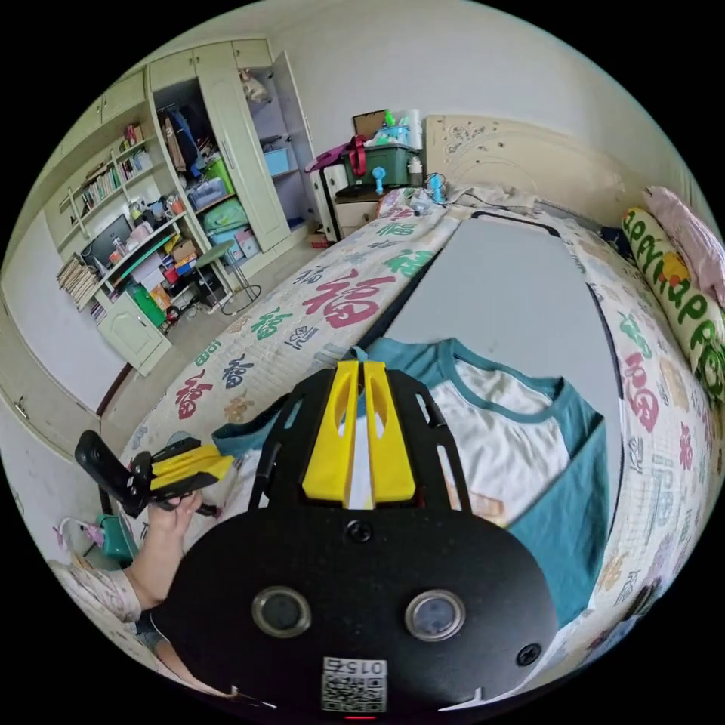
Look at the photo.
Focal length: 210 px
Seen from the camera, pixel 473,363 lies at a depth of 29.4 cm.
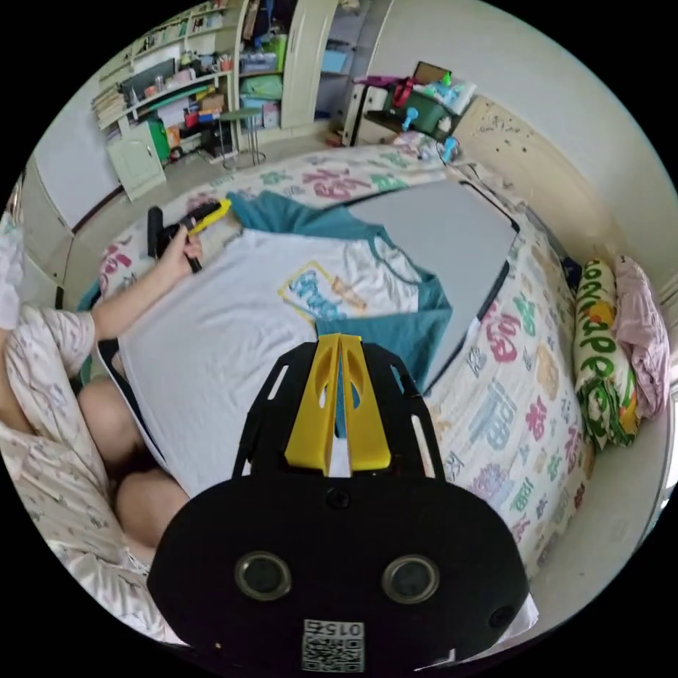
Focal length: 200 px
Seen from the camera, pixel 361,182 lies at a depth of 60.0 cm.
